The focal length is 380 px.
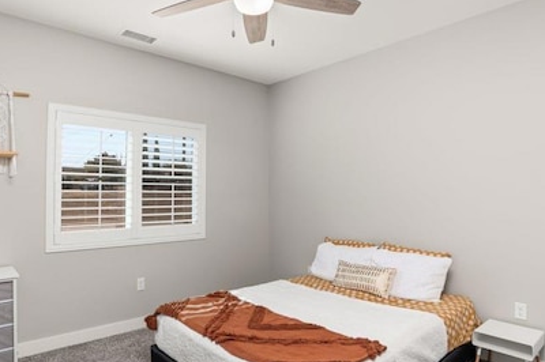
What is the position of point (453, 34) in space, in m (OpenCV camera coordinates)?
(1.50, -1.21, 3.28)

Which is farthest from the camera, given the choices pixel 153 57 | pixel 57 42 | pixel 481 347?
pixel 153 57

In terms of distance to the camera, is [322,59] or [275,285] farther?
[322,59]

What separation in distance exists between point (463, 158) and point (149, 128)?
2881 millimetres

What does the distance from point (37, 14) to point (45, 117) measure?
0.79m

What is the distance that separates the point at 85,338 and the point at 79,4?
2751 mm

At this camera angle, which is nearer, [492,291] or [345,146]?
[492,291]

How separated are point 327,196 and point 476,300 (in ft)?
5.63

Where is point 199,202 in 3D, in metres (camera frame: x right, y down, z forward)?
(-0.81, 0.24, 4.12)

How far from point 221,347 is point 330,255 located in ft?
6.09

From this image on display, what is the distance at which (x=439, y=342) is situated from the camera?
2430 mm

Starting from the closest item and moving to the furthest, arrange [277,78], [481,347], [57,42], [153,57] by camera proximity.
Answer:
[481,347]
[57,42]
[153,57]
[277,78]

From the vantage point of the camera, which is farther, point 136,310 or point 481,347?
point 136,310

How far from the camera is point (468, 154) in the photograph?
317 cm

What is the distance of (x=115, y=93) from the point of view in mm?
3526

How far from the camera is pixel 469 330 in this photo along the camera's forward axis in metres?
2.83

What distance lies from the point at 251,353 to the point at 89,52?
2.94 meters

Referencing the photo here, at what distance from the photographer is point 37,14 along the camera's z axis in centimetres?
295

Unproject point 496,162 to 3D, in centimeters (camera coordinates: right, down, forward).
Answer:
(173, -13, 301)

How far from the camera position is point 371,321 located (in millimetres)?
2429

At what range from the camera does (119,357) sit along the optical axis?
293 centimetres

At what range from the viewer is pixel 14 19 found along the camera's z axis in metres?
2.99

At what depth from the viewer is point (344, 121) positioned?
160 inches
